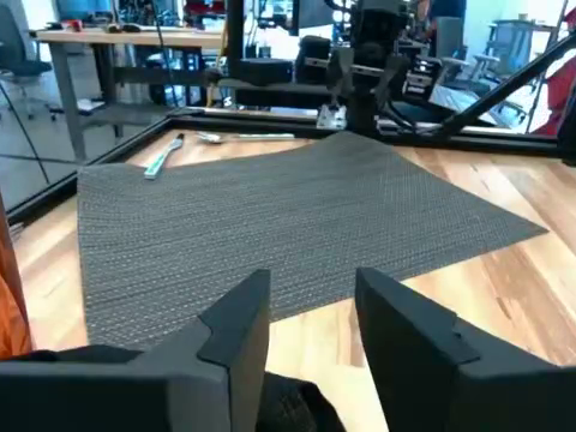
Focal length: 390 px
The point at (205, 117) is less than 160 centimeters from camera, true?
Yep
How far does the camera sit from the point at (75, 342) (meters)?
0.283 meters
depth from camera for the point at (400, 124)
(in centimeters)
74.5 centimeters
